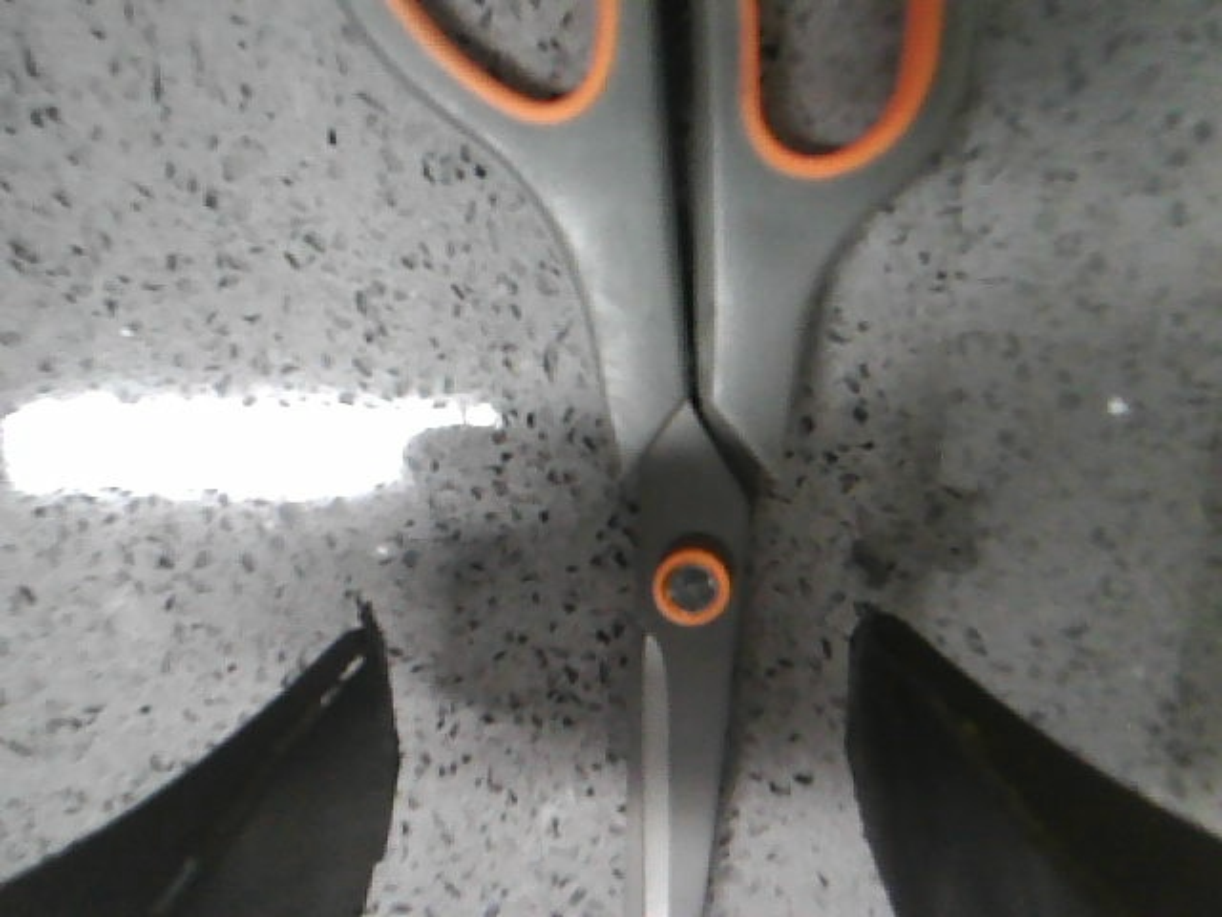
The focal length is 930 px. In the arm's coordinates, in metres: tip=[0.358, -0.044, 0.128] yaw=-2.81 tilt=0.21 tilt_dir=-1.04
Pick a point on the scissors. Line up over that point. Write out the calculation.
Scissors: pixel (707, 230)
Where the gripper would land: (626, 648)
Gap right in the image ≈ 0.011 m
Gap up in the image ≈ 0.057 m
Image right, in the arm's axes = (cos(yaw), sin(yaw)) = (cos(-2.81), sin(-2.81)) = (-0.946, -0.326)
Image up, in the arm's axes = (-sin(yaw), cos(yaw)) = (0.326, -0.946)
Move = gap right · image right + gap up · image up = 0.011 · (-0.946, -0.326) + 0.057 · (0.326, -0.946) = (0.008, -0.058) m
New position = tip + move = (0.358, -0.044) + (0.008, -0.058) = (0.366, -0.102) m
Distance to move = √(0.008² + (-0.058)²) = 0.059 m
Already lined up (within 0.02 m)? 0.059 ≥ 0.02, so no
